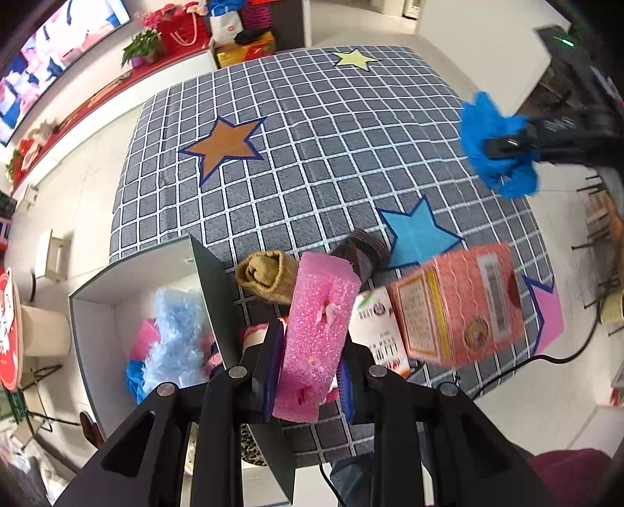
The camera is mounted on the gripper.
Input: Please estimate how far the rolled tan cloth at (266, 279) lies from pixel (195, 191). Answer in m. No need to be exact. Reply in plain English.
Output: Best guess: 0.21 metres.
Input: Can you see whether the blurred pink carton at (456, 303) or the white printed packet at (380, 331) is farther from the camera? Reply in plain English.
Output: The white printed packet is further away.
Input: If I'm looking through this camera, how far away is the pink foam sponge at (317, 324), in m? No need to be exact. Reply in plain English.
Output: The camera is 0.08 metres from the pink foam sponge at (317, 324).
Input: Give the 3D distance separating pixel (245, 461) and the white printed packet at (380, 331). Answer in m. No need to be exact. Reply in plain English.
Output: roughly 0.24 metres
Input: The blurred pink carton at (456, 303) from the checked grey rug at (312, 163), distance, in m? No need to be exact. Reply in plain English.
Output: About 0.28 metres, straight-line.
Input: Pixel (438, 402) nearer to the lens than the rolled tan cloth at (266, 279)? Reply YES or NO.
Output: YES
